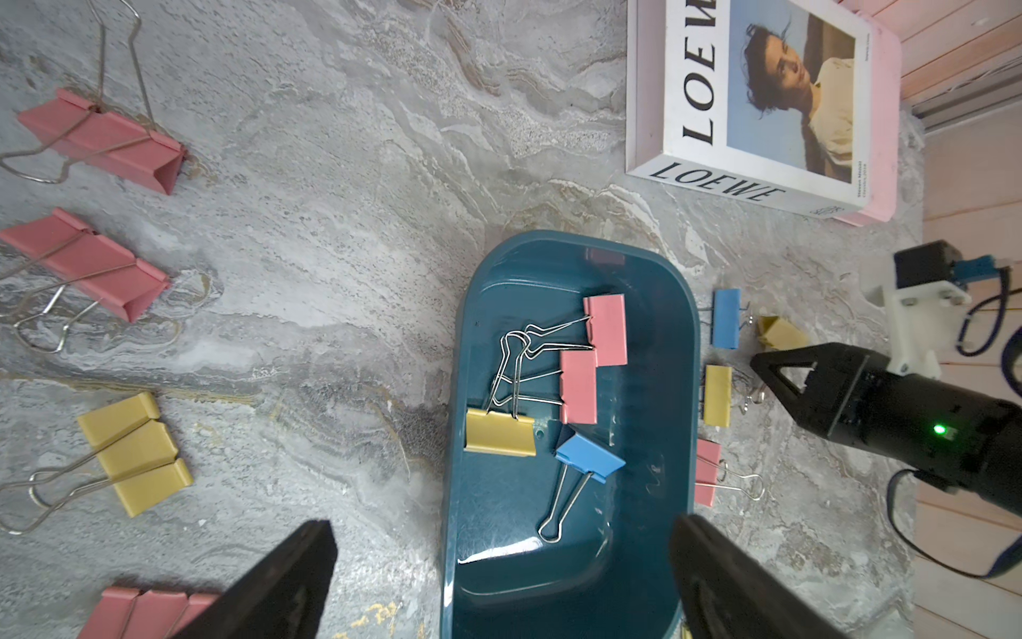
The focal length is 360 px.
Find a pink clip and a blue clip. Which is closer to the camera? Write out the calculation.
Pink clip: pixel (604, 307), depth ~ 26.4 cm
Blue clip: pixel (729, 296), depth ~ 32.1 cm
Depths: 26.4 < 32.1
Closer: pink clip
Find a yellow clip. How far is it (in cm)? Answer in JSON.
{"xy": [498, 433], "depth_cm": 24.0}
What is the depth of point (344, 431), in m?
0.218
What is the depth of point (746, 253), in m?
0.348
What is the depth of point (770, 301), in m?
0.362
